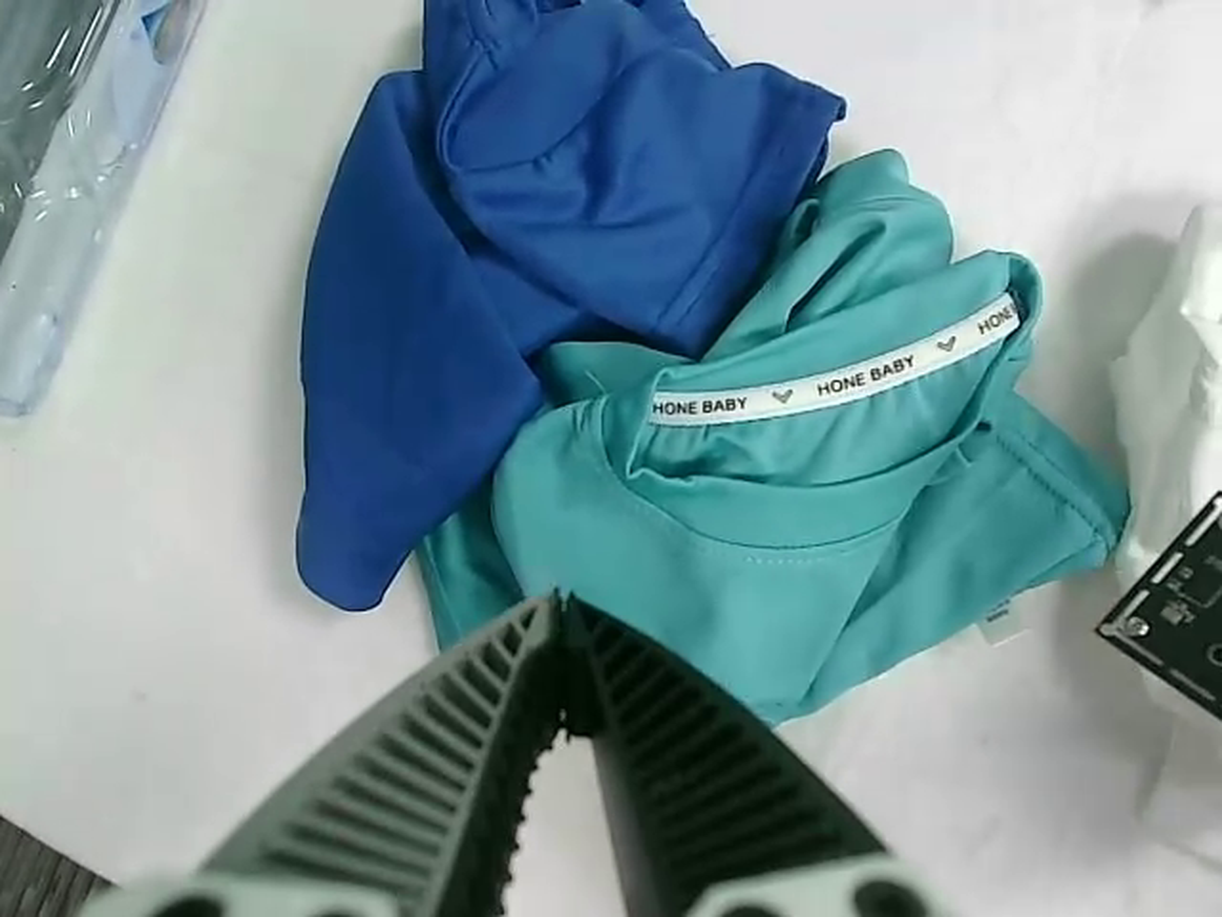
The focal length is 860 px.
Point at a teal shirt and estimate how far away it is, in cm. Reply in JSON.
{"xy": [804, 505], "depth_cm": 24.9}
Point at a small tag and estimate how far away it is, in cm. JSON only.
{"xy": [829, 390], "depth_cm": 24.7}
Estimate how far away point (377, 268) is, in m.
0.289
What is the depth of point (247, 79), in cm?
36.1
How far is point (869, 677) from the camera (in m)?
0.282
